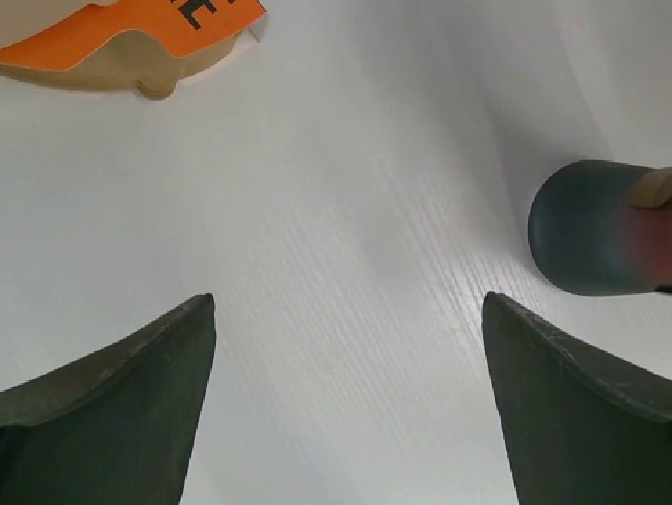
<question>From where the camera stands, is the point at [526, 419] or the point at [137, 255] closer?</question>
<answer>point at [526, 419]</answer>
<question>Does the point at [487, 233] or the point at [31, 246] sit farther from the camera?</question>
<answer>point at [487, 233]</answer>
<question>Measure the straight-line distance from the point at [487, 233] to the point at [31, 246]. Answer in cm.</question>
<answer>26.4</answer>
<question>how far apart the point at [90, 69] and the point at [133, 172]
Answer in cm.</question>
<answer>5.5</answer>
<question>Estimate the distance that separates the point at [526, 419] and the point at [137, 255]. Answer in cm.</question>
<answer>24.0</answer>
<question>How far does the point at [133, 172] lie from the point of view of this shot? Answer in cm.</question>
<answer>29.6</answer>
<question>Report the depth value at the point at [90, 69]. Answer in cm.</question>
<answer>27.2</answer>
